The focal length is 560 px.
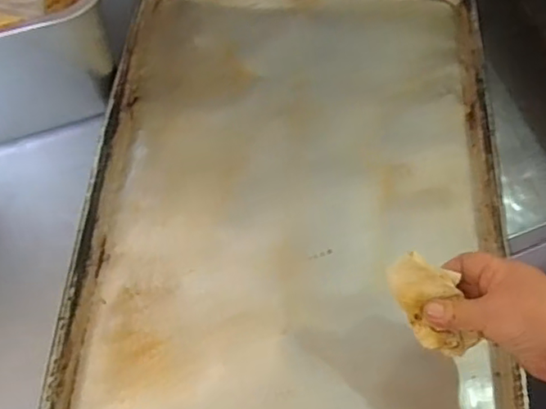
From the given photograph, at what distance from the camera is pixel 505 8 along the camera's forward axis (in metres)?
0.770

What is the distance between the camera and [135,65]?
0.697 metres

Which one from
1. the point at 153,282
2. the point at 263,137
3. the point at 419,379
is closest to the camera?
the point at 419,379

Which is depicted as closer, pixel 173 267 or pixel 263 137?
pixel 173 267

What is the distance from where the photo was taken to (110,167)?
61.2 centimetres

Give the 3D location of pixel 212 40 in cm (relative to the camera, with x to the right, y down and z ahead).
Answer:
(-6.9, -19.1, 72.1)

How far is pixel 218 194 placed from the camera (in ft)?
1.948

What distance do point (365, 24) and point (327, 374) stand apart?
17.35 inches

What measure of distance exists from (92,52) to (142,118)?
0.079 m

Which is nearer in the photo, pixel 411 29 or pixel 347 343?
pixel 347 343

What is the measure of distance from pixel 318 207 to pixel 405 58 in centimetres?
23.6

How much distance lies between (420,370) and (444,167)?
0.226 m

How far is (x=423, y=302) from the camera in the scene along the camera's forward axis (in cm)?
40.8

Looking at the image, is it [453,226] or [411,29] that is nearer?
[453,226]

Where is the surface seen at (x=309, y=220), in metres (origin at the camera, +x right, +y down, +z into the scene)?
(0.038, 0.018, 0.578)

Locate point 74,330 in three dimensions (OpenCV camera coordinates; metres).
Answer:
(-0.178, 0.116, 0.517)

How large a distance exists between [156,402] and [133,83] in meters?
0.373

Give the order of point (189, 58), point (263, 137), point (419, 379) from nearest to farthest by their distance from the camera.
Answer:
point (419, 379) → point (263, 137) → point (189, 58)

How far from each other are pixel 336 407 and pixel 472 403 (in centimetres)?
12.1

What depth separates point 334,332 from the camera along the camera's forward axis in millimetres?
507

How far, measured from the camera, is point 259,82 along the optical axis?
2.237ft

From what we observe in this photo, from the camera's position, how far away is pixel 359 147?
0.622 m

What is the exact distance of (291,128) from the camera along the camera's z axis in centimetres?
63.9
